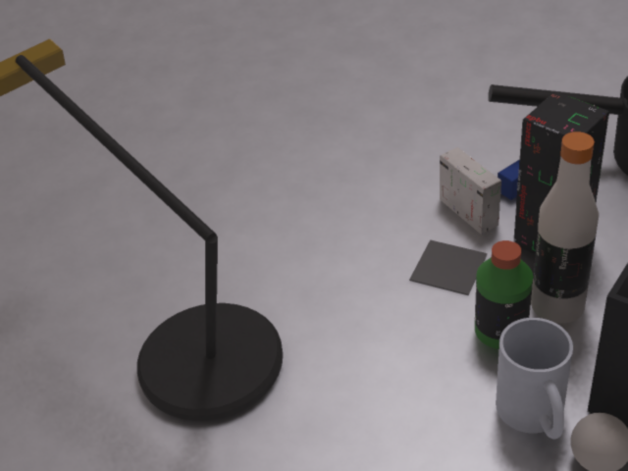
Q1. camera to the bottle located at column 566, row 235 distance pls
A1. 98.0cm

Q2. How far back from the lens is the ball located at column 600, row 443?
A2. 89.0cm

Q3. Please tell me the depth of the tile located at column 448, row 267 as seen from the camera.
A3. 114.4cm

